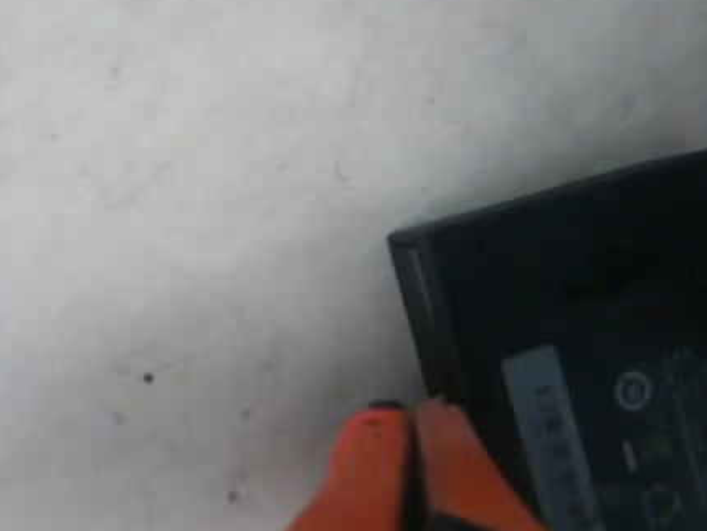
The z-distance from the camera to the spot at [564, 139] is 14.3 cm.
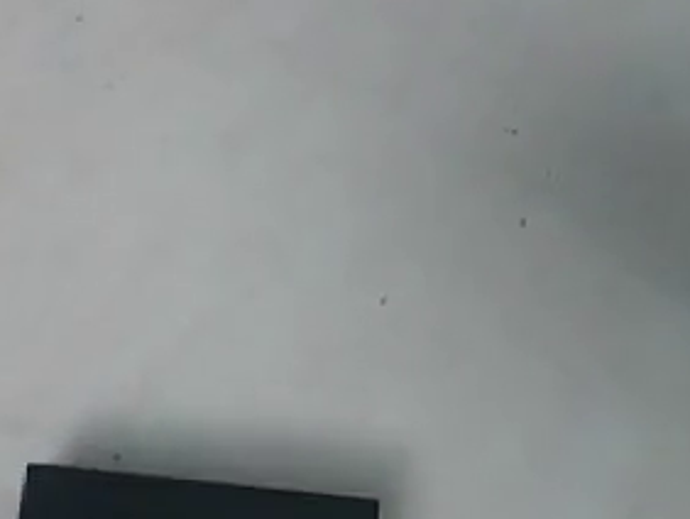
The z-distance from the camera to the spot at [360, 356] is 31.7 cm.
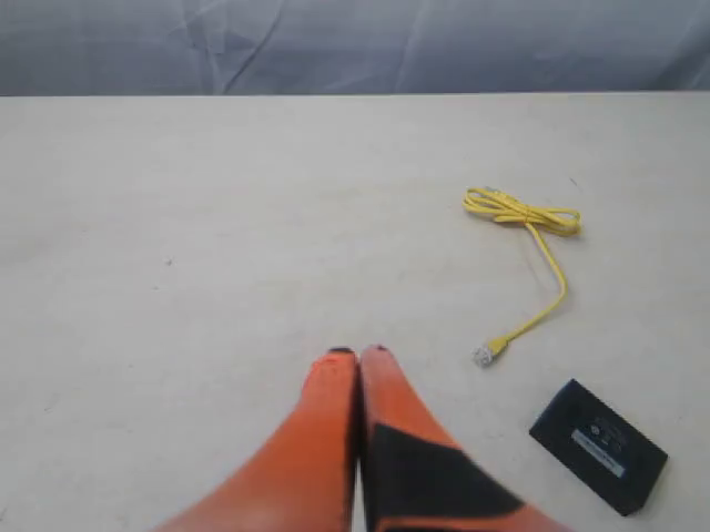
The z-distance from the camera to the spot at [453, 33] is 75.3 cm.
